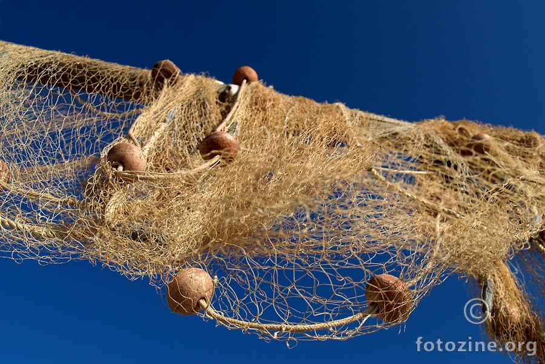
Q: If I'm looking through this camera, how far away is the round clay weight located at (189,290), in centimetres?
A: Depth: 74.4 centimetres.
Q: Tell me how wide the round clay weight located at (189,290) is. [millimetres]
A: It measures about 70 millimetres.
